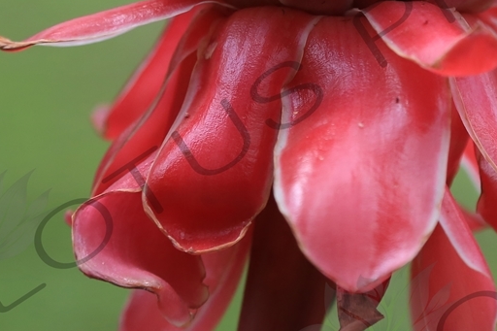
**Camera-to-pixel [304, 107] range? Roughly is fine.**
15 inches or so.

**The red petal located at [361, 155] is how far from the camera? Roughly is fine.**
Around 14 inches.

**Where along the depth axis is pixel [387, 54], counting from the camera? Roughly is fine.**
Approximately 15 inches.

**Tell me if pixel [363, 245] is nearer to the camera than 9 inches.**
No.

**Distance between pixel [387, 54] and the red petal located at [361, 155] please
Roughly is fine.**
Roughly 1 inch.

